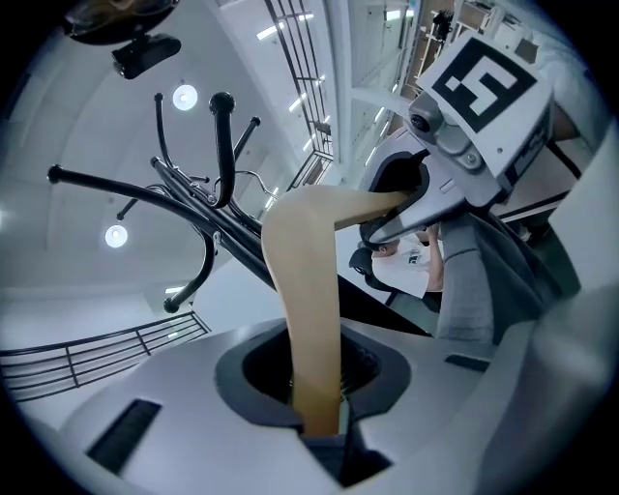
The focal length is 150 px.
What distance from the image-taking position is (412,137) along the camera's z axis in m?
0.095

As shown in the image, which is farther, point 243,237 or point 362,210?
point 243,237

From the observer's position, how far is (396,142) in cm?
10.9

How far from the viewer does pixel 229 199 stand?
0.455 ft

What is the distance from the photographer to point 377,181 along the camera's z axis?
0.441 feet

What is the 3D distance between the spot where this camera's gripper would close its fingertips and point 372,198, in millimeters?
114

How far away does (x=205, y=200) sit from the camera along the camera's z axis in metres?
0.151

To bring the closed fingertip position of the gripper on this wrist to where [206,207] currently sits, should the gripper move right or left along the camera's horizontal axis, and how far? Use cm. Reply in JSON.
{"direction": "left", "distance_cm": 13.0}

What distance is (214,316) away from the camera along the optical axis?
275.0cm

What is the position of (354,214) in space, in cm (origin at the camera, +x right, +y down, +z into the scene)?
(3.8, -2.9, 12.0)

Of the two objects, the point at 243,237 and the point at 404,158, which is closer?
the point at 404,158

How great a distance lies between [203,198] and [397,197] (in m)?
0.221

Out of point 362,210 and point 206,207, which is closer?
point 362,210

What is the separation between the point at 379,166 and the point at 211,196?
0.191 metres

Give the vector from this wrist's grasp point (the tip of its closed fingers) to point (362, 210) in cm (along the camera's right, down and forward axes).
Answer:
(3.8, -8.7, 1.3)

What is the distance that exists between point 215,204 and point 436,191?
21.6cm

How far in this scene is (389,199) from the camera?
126 mm

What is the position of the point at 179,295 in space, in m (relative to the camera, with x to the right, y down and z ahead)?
(-0.167, 0.061, 0.146)

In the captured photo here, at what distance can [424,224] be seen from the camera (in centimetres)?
10.7

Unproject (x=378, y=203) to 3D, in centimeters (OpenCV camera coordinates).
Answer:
(6.5, -4.2, 12.8)

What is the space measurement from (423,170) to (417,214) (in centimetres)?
3.9

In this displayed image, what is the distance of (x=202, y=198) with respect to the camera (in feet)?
0.500

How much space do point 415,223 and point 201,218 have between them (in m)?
0.217

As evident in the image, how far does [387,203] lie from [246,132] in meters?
0.278
